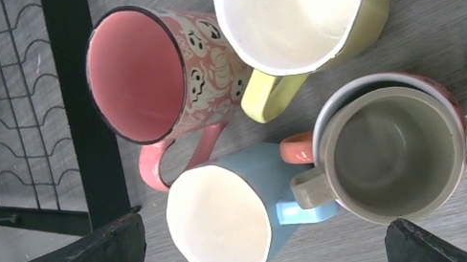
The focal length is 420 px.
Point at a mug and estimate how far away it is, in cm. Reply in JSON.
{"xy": [166, 71], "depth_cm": 29.3}
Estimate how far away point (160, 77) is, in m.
0.295
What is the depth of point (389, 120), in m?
0.231
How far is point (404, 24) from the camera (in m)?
0.292
